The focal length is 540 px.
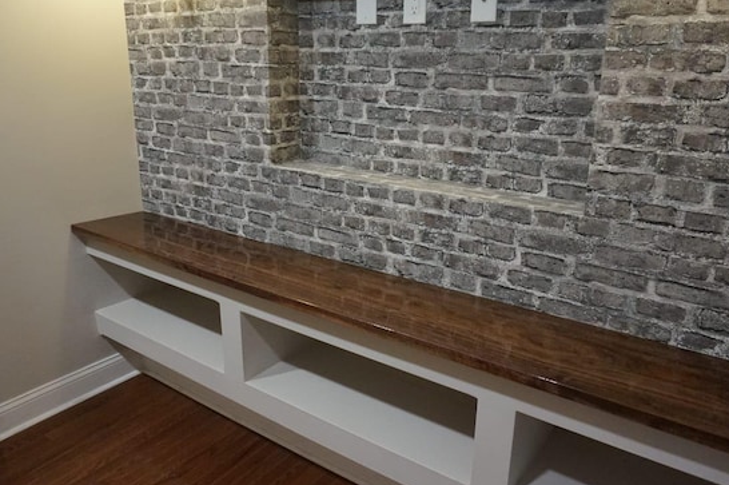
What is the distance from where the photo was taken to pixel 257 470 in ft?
7.33

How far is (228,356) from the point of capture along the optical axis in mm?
2166

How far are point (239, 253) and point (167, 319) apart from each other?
642 millimetres

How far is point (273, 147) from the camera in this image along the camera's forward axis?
2.34 meters

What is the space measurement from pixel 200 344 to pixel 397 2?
1668 millimetres

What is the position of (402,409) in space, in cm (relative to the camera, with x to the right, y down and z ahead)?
(14, 61, 198)

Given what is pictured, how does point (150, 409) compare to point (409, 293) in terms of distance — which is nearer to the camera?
point (409, 293)

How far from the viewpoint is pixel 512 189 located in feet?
6.47

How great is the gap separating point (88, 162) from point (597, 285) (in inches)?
90.9

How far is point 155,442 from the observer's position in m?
2.39

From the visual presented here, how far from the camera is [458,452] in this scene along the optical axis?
178 cm

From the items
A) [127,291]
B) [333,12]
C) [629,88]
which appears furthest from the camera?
[127,291]

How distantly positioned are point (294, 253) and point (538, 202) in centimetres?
104

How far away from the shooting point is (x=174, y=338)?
8.11ft

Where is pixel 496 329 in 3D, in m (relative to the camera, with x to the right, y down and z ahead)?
(0.41, 0.27, 1.67)

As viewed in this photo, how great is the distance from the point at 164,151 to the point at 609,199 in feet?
6.86

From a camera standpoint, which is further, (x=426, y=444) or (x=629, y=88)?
(x=426, y=444)

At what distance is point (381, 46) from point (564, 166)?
2.86ft

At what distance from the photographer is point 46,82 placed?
2.37m

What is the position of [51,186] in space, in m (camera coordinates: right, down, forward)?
(-1.43, -0.26, 2.46)

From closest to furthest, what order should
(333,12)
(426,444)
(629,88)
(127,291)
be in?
1. (629,88)
2. (426,444)
3. (333,12)
4. (127,291)

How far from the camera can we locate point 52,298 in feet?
8.32
